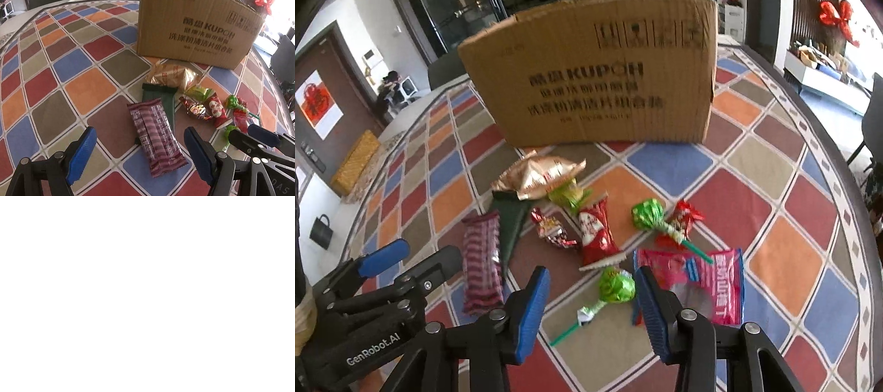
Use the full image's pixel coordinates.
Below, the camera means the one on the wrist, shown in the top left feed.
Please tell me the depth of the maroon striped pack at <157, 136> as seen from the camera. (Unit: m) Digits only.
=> 0.149
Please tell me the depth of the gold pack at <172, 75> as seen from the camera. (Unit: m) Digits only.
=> 0.185
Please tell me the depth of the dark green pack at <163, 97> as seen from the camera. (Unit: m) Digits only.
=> 0.189
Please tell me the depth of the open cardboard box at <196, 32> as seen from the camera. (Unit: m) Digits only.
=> 0.190
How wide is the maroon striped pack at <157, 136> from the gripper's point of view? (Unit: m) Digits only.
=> 0.040
